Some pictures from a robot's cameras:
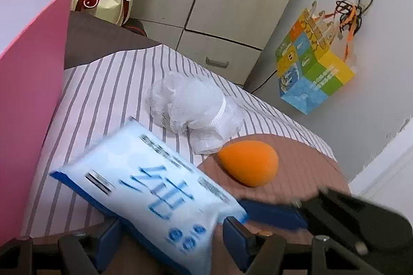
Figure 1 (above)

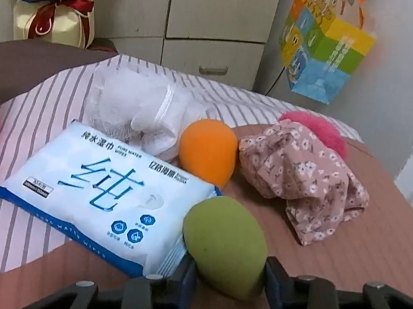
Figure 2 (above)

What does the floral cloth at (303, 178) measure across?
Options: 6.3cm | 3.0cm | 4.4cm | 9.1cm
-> 4.4cm
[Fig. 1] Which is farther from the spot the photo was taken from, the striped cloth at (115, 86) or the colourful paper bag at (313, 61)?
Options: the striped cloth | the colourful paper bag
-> the colourful paper bag
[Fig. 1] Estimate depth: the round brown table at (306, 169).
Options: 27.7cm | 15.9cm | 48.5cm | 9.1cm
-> 27.7cm
